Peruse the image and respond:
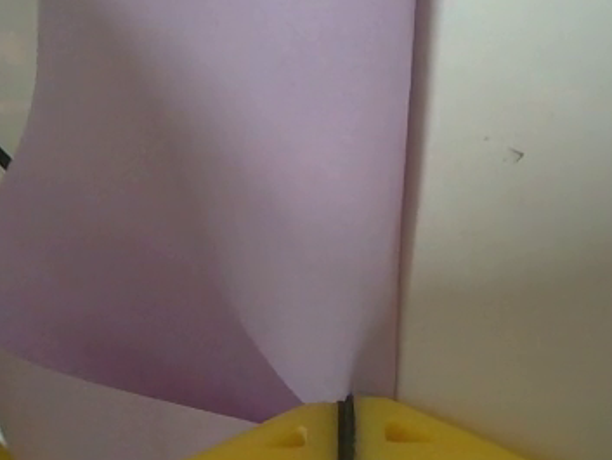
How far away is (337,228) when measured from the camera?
0.317 feet

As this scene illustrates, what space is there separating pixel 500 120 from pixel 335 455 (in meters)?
0.043

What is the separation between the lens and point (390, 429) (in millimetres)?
83

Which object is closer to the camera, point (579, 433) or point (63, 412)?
point (579, 433)

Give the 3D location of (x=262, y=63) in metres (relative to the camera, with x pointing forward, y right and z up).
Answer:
(0.102, -0.006, 0.025)

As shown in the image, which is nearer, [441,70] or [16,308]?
[441,70]

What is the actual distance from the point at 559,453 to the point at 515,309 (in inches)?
0.68

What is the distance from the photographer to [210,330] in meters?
0.114

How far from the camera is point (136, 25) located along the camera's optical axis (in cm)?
12.2

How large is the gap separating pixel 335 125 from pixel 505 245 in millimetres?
29

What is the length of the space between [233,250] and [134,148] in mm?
31

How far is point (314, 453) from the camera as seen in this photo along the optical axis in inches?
3.00

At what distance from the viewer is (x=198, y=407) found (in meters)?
0.118

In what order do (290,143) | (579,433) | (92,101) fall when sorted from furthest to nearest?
1. (92,101)
2. (290,143)
3. (579,433)

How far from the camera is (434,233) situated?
8.8 centimetres

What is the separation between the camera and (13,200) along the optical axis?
0.159m

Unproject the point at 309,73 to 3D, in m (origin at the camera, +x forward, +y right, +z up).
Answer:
(0.098, 0.001, 0.022)

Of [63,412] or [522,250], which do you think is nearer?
[522,250]

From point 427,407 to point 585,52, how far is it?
0.049 meters

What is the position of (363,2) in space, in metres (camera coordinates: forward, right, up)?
(0.091, 0.008, 0.031)

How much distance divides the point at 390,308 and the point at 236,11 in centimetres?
5.1

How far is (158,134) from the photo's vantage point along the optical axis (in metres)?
0.120

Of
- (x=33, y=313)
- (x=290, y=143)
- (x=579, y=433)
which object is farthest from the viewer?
(x=33, y=313)
